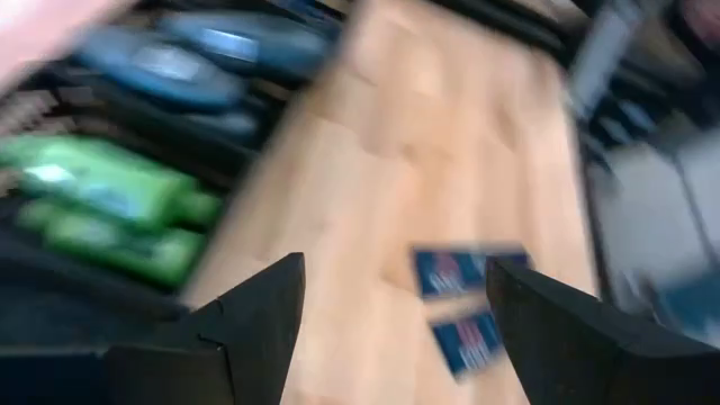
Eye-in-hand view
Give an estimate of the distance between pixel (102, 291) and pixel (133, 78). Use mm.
145mm.

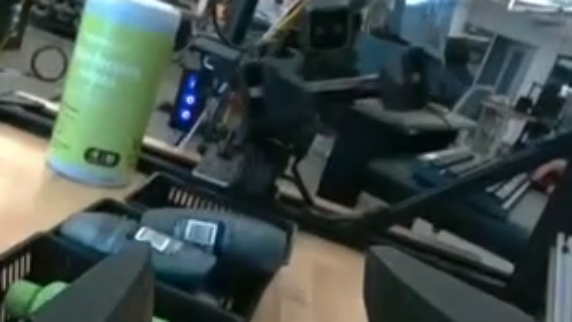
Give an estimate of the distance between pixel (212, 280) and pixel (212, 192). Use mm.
238mm.

